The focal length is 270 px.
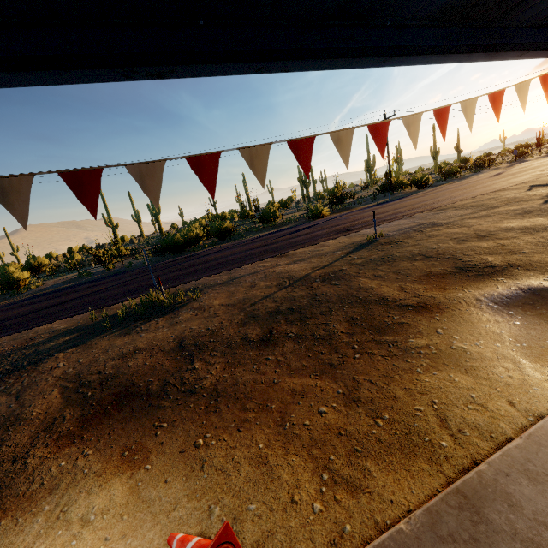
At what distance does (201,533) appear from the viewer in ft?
8.07

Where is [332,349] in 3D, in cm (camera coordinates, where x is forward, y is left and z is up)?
(476, -102, -132)

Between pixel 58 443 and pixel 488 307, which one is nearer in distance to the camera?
pixel 58 443

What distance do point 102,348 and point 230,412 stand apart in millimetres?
4478

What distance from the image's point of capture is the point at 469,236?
888cm

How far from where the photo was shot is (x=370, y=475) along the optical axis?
2.66 meters

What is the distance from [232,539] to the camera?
214 cm

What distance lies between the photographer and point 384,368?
404cm

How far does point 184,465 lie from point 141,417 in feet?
4.16

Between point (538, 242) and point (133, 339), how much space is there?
35.9ft

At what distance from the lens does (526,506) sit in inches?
80.6

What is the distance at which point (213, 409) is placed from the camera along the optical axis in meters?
3.91

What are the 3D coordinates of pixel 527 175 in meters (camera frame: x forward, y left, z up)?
(19.77, -18.25, 7.13)

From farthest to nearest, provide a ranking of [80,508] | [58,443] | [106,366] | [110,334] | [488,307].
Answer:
[110,334] → [106,366] → [488,307] → [58,443] → [80,508]

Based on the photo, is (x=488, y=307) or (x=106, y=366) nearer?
(x=488, y=307)

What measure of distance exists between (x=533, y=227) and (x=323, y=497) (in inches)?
411

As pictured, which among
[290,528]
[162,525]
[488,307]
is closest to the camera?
[290,528]

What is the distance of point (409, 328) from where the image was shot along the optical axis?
16.0 feet

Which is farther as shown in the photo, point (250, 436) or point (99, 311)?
point (99, 311)

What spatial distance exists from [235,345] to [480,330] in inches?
168

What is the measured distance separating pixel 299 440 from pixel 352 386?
110cm

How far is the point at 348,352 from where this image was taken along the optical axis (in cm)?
459

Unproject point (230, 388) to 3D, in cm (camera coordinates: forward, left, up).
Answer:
(428, 68, -179)
